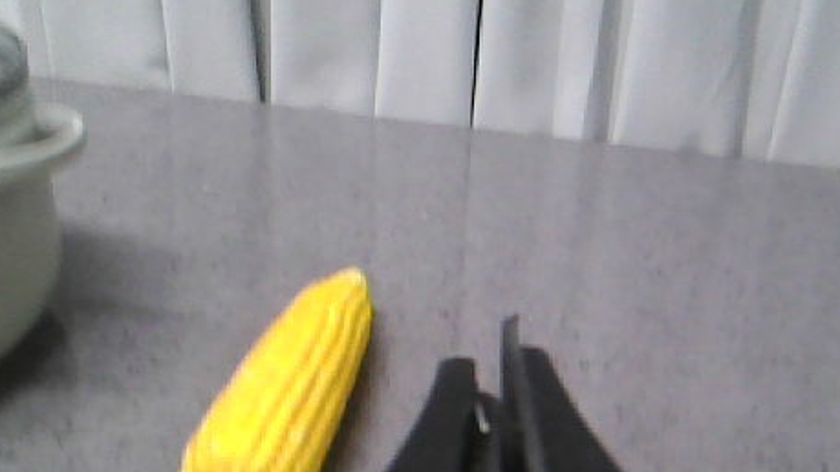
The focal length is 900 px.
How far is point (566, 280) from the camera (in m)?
0.568
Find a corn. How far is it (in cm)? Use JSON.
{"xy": [255, 454], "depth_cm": 34.0}
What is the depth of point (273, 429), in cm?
35.1
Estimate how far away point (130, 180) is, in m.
0.659
